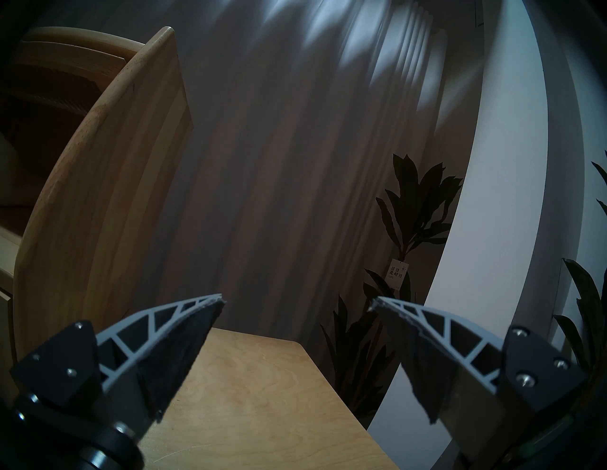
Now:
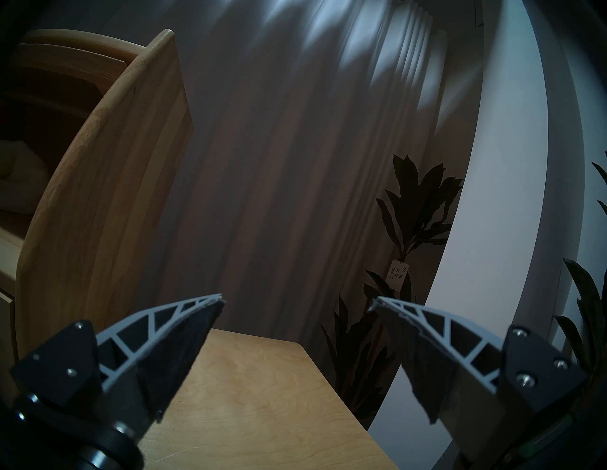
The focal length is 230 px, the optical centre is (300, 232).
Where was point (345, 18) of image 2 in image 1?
[346, 17]
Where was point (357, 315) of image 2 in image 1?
[356, 314]
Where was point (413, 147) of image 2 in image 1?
[413, 146]
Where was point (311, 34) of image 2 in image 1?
[311, 33]
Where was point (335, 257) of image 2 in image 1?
[334, 256]
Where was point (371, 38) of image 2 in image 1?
[371, 36]
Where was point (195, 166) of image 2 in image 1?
[194, 164]
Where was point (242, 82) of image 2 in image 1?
[242, 81]
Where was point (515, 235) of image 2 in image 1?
[515, 234]
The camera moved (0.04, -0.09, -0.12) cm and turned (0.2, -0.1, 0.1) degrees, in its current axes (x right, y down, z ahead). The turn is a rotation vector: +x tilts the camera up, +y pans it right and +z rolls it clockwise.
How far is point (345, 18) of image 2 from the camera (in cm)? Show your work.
Same point in image 1: (346, 17)
Lens distortion: too large to triangulate
Estimated depth ≈ 115.8 cm
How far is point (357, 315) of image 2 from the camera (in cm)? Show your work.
Same point in image 1: (356, 314)
Lens distortion: small
With the camera's turn undone = (356, 314) rotated by (-0.2, 0.1, -0.1) degrees = (357, 315)
Shift in x = 357 - 357 = 0 px, too small to triangulate
Estimated depth ≈ 129.2 cm
